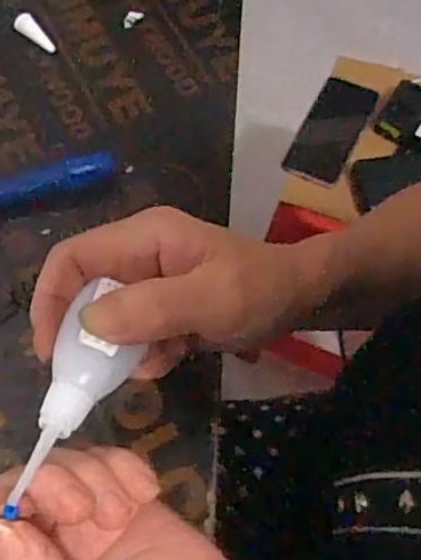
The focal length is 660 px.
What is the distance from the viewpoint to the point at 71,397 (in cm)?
25.7

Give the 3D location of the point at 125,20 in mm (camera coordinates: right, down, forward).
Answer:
(-64, -197, 495)

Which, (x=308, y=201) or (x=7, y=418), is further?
(x=308, y=201)

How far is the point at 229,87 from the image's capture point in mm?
473

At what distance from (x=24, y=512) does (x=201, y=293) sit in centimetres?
10.5

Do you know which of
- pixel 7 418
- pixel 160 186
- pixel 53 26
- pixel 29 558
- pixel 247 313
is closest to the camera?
pixel 29 558

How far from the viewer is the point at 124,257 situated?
279mm

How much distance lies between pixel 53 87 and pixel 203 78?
0.355 feet

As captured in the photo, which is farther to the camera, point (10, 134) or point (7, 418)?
point (10, 134)

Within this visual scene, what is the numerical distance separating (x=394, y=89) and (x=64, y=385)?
74.8 cm

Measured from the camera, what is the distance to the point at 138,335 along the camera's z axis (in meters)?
0.266

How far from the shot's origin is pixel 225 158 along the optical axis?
1.475 feet

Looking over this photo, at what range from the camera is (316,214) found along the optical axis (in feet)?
2.649

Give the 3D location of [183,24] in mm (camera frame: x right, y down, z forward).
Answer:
(-20, -195, 497)

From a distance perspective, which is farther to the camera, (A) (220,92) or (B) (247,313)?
(A) (220,92)

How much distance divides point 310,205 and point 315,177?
0.129 ft

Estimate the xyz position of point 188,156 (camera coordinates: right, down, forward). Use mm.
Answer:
(-15, -85, 449)

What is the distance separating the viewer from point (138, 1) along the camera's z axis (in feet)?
1.643

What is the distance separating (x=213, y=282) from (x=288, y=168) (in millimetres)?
586

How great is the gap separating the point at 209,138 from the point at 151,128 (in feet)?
0.134

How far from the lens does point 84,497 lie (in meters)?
0.257

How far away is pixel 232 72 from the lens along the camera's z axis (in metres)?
0.478

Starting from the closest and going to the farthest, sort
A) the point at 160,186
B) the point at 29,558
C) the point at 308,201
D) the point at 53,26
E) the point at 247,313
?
the point at 29,558 → the point at 247,313 → the point at 160,186 → the point at 53,26 → the point at 308,201
